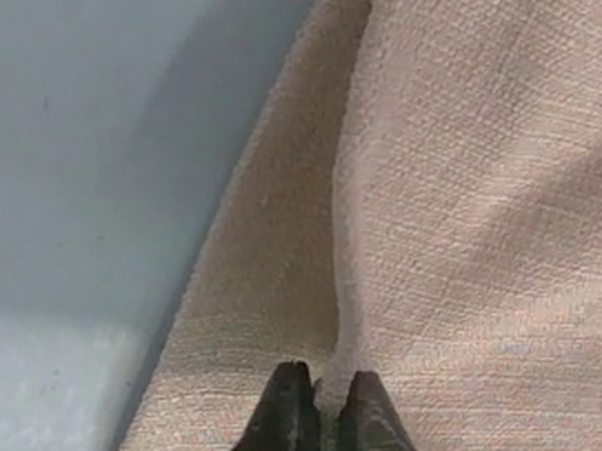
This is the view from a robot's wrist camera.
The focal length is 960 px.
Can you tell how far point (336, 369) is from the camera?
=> It's 6.0 in away.
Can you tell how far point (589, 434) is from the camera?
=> It's 7.5 in away.
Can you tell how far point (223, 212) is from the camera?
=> It's 5.4 in away.
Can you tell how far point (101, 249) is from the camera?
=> It's 5.3 in away.
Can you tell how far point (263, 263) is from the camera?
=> It's 5.7 in away.
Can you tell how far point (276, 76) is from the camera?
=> It's 5.1 in away.
